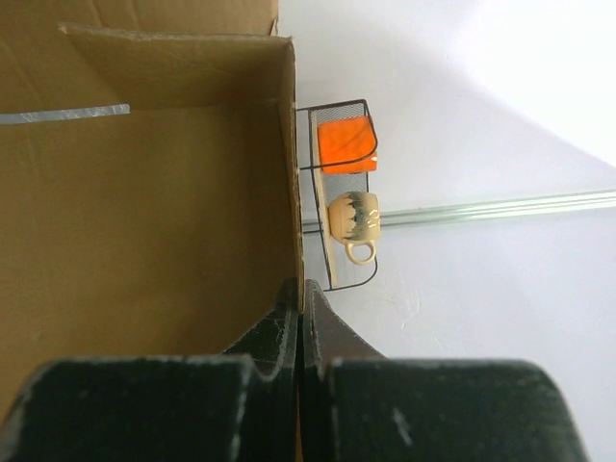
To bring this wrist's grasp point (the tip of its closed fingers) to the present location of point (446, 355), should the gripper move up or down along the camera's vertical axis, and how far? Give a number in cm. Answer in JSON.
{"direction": "down", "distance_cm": 19.2}

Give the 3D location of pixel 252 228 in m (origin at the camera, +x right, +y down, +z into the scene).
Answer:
(-0.023, -0.001, 0.162)

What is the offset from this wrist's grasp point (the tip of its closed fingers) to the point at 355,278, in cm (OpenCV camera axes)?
(10.2, 7.4, 61.7)

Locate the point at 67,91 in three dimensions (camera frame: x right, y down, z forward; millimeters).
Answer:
(-99, -58, 155)

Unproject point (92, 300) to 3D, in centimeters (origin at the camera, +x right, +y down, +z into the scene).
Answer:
(-8.7, 2.8, 15.2)

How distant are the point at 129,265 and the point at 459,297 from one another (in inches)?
26.75

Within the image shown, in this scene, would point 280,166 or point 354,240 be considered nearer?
point 280,166

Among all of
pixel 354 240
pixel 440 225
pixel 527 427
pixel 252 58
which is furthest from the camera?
pixel 440 225

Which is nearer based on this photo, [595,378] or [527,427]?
[527,427]

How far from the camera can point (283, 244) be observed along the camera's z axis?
0.16 metres

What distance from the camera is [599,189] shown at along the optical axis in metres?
0.82

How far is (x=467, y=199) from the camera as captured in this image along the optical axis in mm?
847

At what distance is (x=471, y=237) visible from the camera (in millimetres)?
817

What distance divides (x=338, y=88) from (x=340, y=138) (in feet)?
0.47

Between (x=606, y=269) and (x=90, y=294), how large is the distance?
2.926ft

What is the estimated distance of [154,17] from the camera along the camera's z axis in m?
0.15

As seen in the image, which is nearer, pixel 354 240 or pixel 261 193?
pixel 261 193

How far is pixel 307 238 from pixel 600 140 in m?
0.62

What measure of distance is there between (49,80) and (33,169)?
0.04m

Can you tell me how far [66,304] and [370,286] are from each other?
64.7 cm

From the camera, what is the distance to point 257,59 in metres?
0.14

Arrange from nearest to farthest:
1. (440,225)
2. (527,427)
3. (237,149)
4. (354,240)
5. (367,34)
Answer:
1. (527,427)
2. (237,149)
3. (367,34)
4. (354,240)
5. (440,225)

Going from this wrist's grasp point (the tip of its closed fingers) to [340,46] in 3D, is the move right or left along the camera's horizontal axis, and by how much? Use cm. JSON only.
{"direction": "right", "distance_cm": 5.7}

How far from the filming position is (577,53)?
0.62 metres

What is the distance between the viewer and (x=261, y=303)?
0.16m

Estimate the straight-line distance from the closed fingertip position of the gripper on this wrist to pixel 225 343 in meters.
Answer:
0.04

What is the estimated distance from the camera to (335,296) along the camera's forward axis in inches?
29.24
